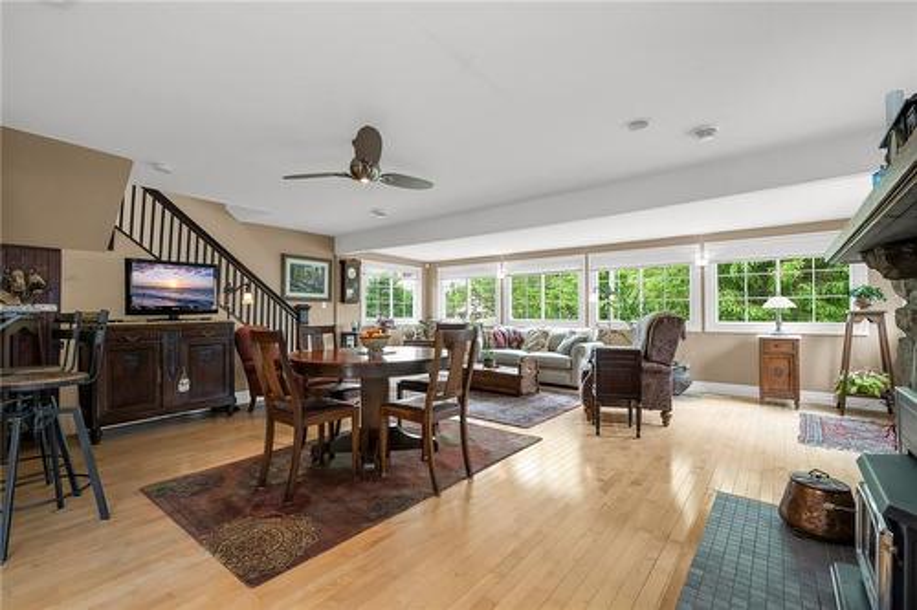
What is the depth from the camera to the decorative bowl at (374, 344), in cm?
306.4
